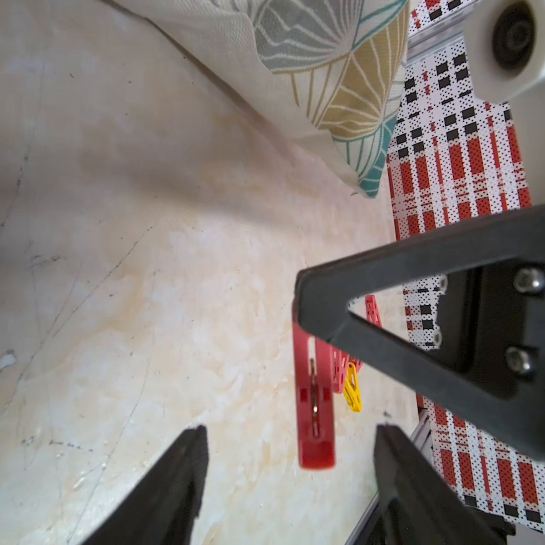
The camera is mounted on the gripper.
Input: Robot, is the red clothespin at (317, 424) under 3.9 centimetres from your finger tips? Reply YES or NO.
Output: YES
